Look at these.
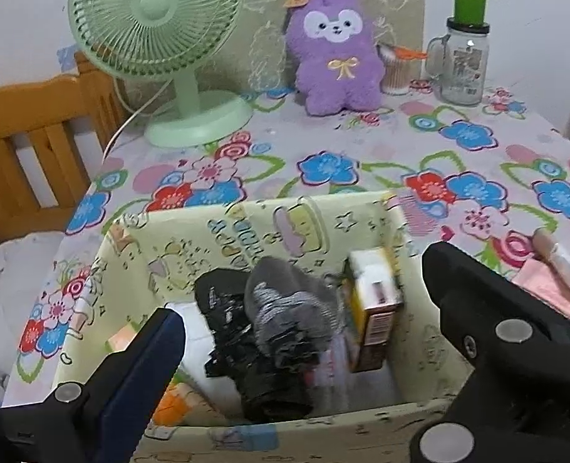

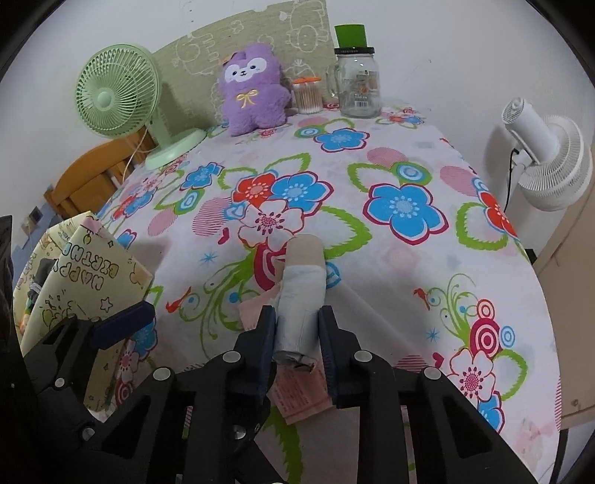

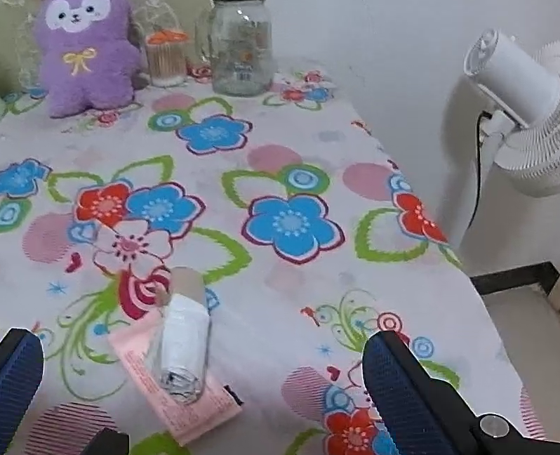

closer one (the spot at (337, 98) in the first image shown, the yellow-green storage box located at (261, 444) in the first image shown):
the yellow-green storage box located at (261, 444) in the first image shown
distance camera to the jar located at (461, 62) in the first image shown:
0.522 m
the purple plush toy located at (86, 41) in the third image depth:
0.477 m
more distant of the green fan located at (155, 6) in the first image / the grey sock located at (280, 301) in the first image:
the green fan
